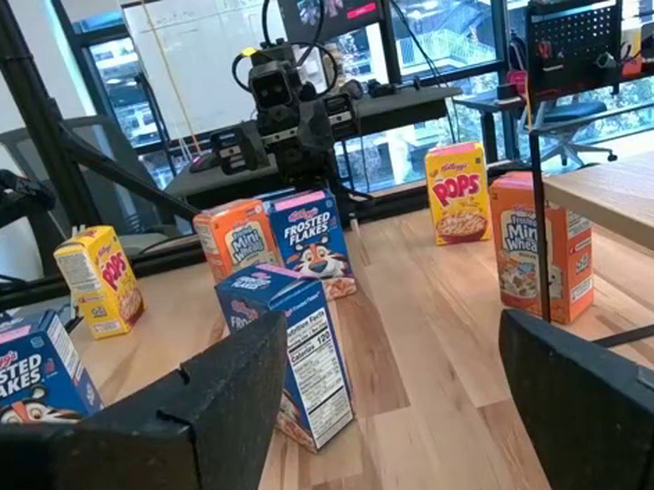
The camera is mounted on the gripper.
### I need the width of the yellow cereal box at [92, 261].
7.9 cm

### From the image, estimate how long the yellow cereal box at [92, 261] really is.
13.1 cm

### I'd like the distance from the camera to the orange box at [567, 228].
35.6 cm

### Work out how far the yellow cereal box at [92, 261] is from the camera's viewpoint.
52.8 cm

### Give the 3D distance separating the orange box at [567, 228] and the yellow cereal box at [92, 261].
51.0 cm

